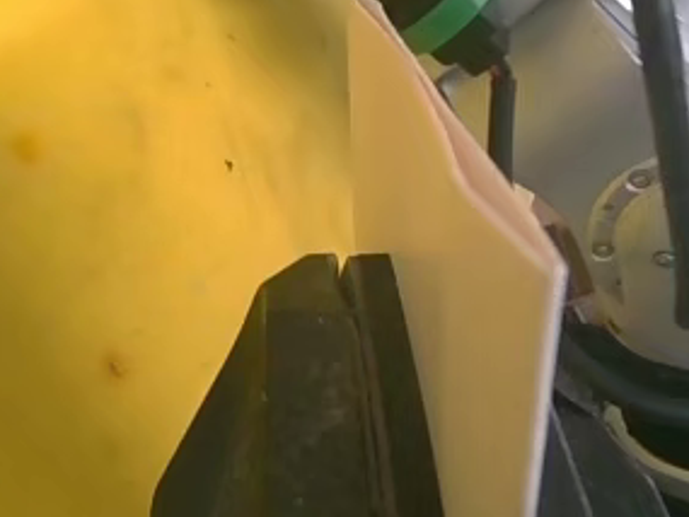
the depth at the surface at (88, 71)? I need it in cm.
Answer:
approximately 16.2 centimetres
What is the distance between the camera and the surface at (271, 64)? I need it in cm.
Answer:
approximately 22.8 centimetres
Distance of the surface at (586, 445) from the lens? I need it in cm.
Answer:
approximately 6.8 centimetres
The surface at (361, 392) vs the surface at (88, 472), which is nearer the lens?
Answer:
the surface at (361, 392)
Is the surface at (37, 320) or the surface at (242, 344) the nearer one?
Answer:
the surface at (242, 344)
